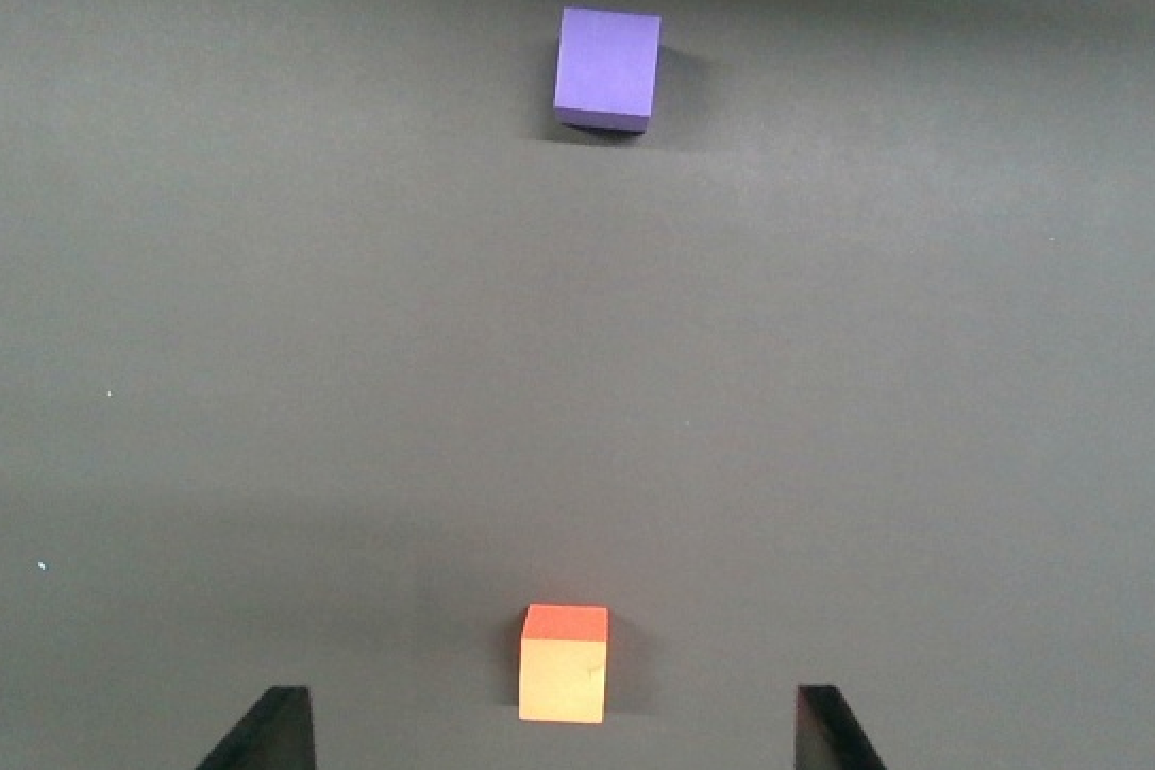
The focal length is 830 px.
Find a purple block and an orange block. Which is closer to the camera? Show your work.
Purple block: at (609, 69), depth ≈ 51.5 cm
Orange block: at (564, 662), depth ≈ 57.9 cm
Depths: 51.5 < 57.9
Closer to the camera: purple block
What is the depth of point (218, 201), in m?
0.586
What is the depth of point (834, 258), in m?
0.585
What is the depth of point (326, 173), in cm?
58.1
